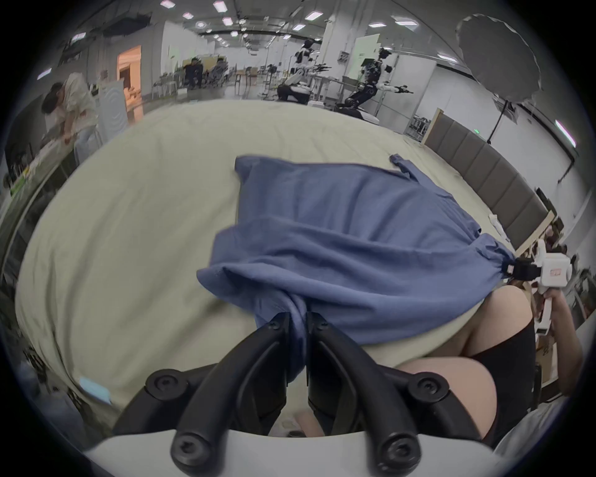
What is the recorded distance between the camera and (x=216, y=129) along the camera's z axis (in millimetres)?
393

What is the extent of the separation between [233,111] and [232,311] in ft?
2.384

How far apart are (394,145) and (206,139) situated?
30.08 inches

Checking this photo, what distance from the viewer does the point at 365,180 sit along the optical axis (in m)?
0.312

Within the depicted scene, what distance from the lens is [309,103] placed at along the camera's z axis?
2.678 meters

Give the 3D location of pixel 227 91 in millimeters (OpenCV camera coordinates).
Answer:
(-2021, -4215, 3585)

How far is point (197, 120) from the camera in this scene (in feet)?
1.439

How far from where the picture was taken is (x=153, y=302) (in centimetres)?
11.9

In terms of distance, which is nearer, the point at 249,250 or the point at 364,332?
the point at 364,332

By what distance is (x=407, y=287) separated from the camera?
16.3cm

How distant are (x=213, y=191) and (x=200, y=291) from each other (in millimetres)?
151

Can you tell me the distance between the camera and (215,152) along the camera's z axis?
30.5 cm

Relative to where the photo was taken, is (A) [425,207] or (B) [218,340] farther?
(A) [425,207]

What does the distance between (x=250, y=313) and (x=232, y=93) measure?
5.270 metres

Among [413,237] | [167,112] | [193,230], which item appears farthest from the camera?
[167,112]

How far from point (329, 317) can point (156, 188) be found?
0.982 ft

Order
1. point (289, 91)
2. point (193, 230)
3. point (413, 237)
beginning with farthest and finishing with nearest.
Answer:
point (289, 91), point (413, 237), point (193, 230)

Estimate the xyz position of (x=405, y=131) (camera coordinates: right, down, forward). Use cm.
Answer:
(181.2, -183.0, 225.6)

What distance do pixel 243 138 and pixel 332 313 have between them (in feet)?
1.352

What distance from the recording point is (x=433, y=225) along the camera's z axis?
0.847ft

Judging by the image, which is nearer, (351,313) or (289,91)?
(351,313)

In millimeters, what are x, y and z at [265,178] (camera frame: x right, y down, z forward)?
(-48, -91, 250)

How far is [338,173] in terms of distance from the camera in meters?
0.311
